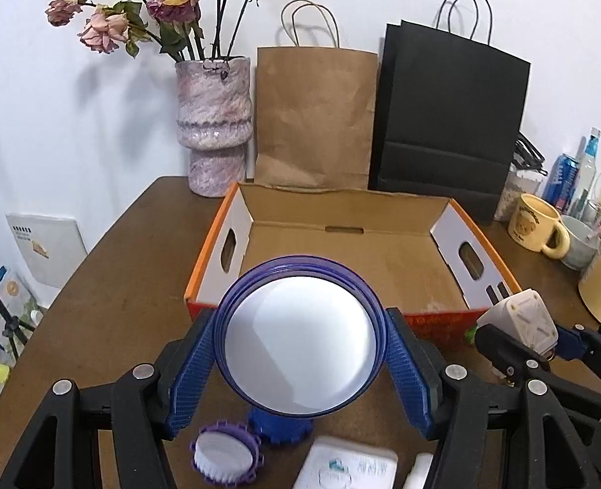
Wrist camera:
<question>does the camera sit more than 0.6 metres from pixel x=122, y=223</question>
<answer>No</answer>
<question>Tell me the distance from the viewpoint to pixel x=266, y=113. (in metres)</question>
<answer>Roughly 0.477 metres from the viewpoint.</answer>
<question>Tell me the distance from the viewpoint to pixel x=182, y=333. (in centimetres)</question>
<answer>Looks like 27.8 centimetres.</answer>
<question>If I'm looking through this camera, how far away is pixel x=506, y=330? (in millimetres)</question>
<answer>133 millimetres from the camera.</answer>
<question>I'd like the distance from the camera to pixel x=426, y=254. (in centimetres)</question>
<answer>Approximately 40.8 centimetres.</answer>
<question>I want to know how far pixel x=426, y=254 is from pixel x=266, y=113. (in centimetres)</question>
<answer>Around 34.6 centimetres, point to point.</answer>
